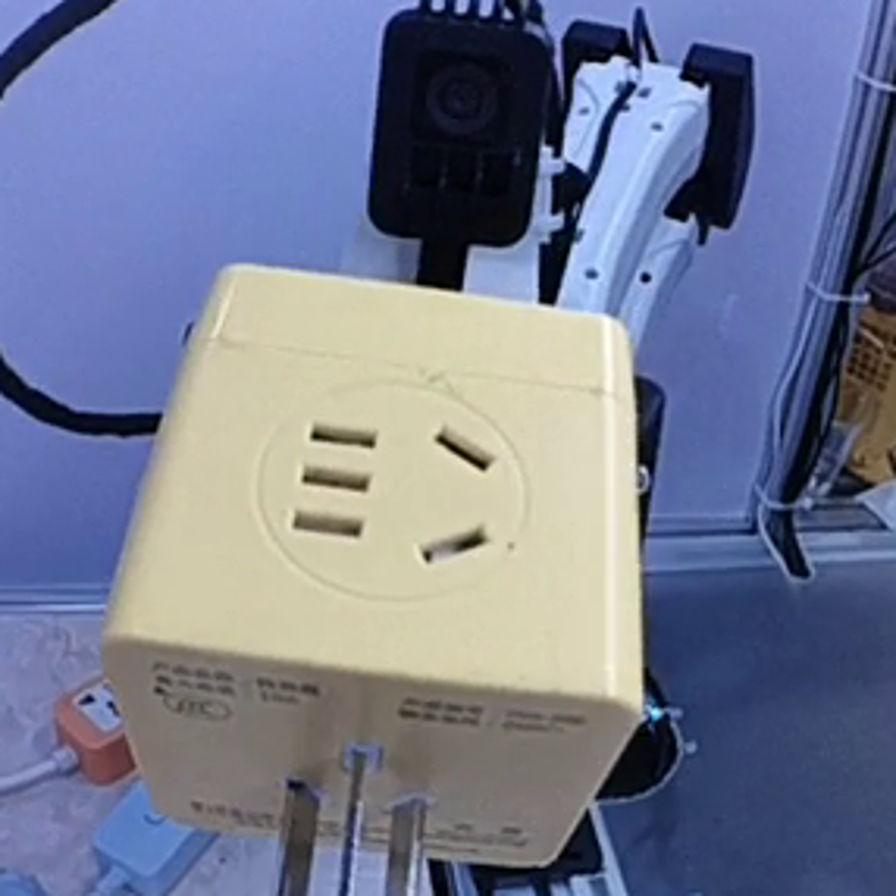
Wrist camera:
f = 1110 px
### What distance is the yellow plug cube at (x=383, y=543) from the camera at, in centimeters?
The camera is 12.1 centimeters from the yellow plug cube at (x=383, y=543).

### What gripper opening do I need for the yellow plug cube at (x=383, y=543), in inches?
The yellow plug cube at (x=383, y=543): about 2.3 inches.

